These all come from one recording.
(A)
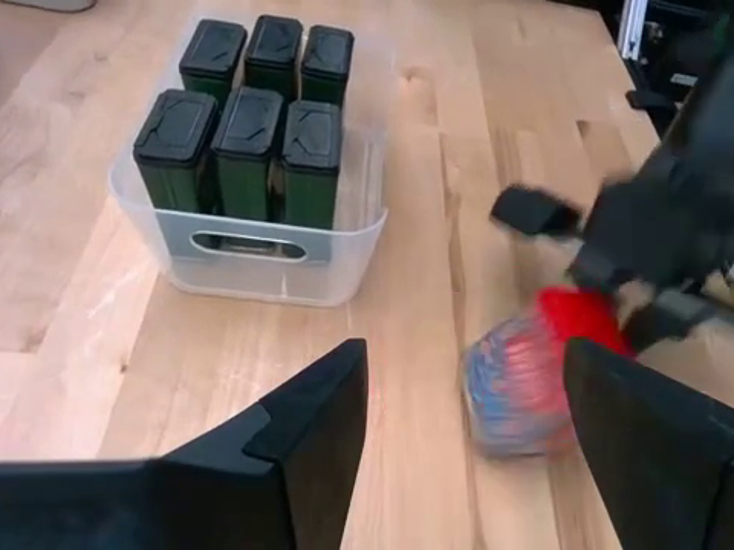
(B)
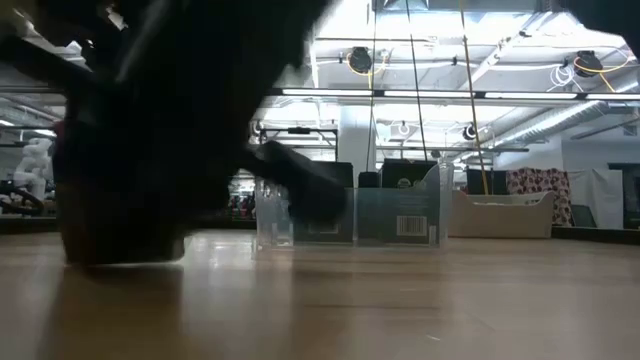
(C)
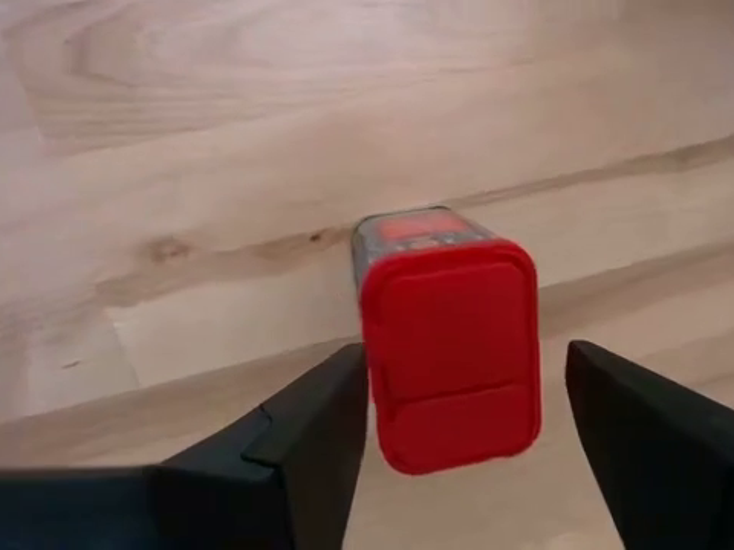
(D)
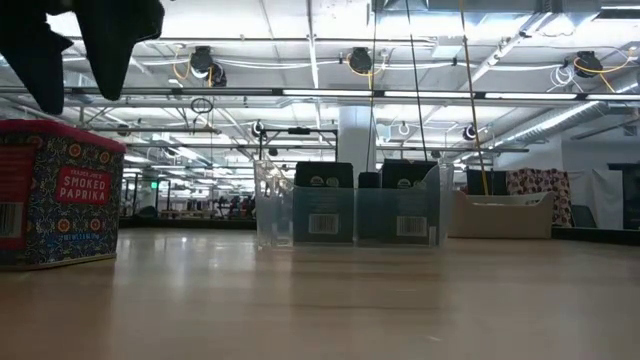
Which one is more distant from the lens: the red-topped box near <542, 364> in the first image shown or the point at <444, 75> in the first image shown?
the point at <444, 75> in the first image shown
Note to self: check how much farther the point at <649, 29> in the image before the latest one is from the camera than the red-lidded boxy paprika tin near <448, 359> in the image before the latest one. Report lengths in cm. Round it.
6 cm
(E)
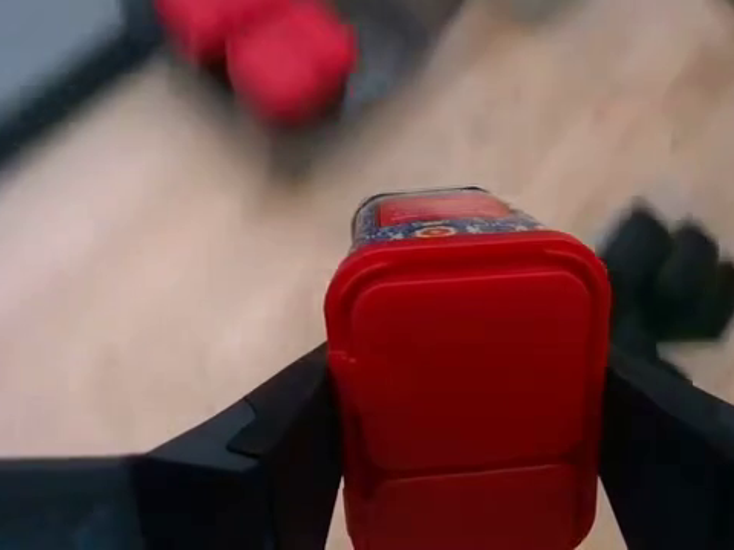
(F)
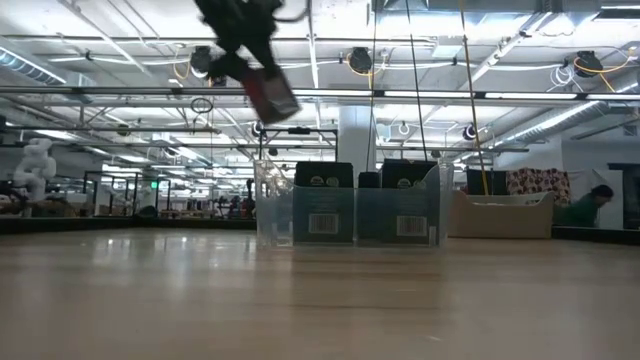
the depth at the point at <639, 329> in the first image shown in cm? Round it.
24 cm
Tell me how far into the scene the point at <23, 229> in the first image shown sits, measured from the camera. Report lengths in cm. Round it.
32 cm
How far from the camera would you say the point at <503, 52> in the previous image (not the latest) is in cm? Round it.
40 cm
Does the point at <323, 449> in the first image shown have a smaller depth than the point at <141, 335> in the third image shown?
yep
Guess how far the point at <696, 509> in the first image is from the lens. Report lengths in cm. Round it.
6 cm
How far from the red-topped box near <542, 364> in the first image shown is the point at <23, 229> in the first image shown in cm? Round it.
31 cm
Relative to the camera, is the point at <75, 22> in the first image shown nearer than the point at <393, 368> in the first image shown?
nope
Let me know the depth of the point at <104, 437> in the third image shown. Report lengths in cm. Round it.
22 cm
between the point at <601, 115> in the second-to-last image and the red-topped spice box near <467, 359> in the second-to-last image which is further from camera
the point at <601, 115> in the second-to-last image
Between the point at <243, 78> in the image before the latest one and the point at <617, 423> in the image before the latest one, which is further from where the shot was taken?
the point at <243, 78> in the image before the latest one
